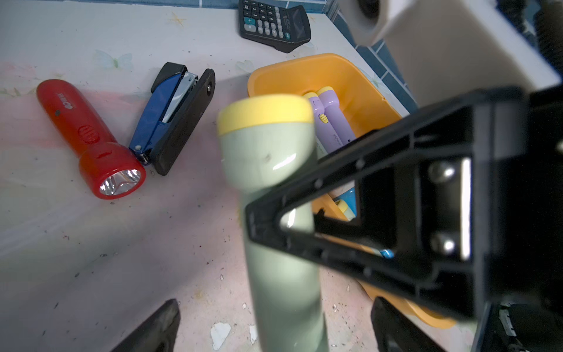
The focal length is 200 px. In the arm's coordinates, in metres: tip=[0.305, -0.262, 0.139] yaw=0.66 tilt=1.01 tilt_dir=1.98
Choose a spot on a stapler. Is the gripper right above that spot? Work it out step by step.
Stapler: pixel (182, 93)
Going straight down, the gripper lands at: (228, 301)
Gap right in the image ≈ -0.087 m
Gap up in the image ≈ 0.218 m
Image right, in the arm's axes = (cos(yaw), sin(yaw)) = (cos(0.66), sin(0.66)) = (0.790, 0.613)
Image up, in the arm's axes = (-sin(yaw), cos(yaw)) = (-0.613, 0.790)
Move = gap right × image right + gap up × image up = -0.087 × (0.790, 0.613) + 0.218 × (-0.613, 0.790) = (-0.202, 0.119) m
Target = tip + move = (0.305, -0.262) + (-0.202, 0.119) = (0.103, -0.143) m
Distance to move = √((-0.202)² + 0.119²) = 0.234 m
Lined up (within 0.02 m)? 0.234 ≥ 0.02, so no
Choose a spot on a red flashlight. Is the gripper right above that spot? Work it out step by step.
Red flashlight: pixel (112, 171)
Going straight down, the gripper lands at: (228, 301)
Gap right in the image ≈ -0.119 m
Gap up in the image ≈ 0.094 m
Image right, in the arm's axes = (cos(yaw), sin(yaw)) = (cos(0.66), sin(0.66)) = (0.790, 0.613)
Image up, in the arm's axes = (-sin(yaw), cos(yaw)) = (-0.613, 0.790)
Move = gap right × image right + gap up × image up = -0.119 × (0.790, 0.613) + 0.094 × (-0.613, 0.790) = (-0.152, 0.001) m
Target = tip + move = (0.305, -0.262) + (-0.152, 0.001) = (0.153, -0.261) m
Distance to move = √((-0.152)² + 0.001²) = 0.152 m
Lined up (within 0.02 m)? 0.152 ≥ 0.02, so no
